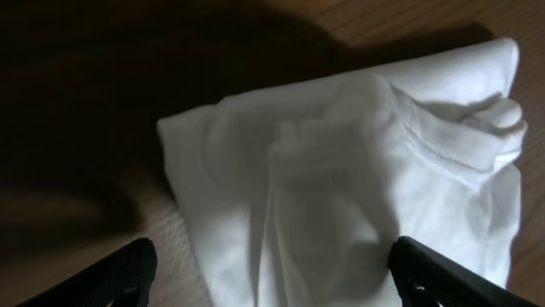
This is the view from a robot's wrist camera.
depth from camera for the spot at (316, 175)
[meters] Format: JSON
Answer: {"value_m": 0.097}
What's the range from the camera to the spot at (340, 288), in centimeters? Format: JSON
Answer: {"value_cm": 9.8}
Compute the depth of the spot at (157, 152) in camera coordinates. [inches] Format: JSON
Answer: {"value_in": 3.9}
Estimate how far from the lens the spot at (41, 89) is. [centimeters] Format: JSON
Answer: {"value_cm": 8.3}
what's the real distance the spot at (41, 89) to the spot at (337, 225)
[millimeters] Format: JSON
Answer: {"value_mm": 104}
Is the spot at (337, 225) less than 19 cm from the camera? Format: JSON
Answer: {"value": true}
